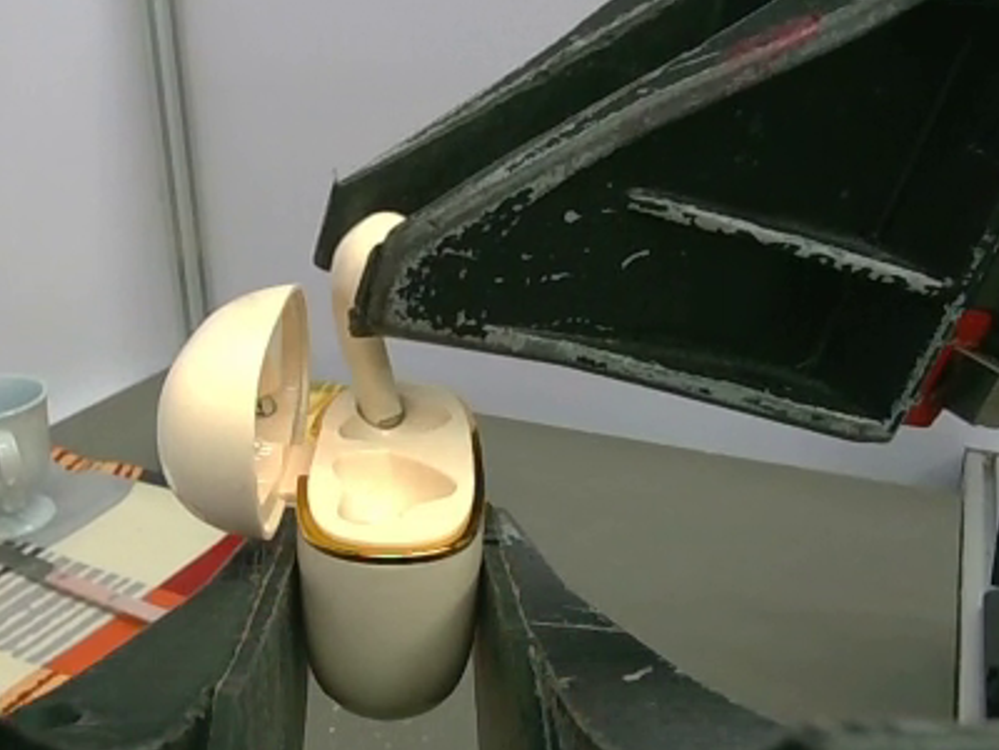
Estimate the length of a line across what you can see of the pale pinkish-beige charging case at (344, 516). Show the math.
Physical size ≈ 6.0 cm
Edges: (263, 291), (416, 712)
Size in the image = √((416 - 263)² + (712 - 291)²) = 448 px
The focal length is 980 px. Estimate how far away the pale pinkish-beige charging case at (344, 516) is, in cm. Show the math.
Depth = focal length · physical size / size in the image = 980 · 6.0 / 448 = 13.1 cm
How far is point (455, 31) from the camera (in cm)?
80.0
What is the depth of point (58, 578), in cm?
61.9
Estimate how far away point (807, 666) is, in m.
0.514
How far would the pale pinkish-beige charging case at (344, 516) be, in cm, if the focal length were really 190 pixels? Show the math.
Depth = focal length · physical size / size in the image = 190 · 6.0 / 448 = 2.5 cm
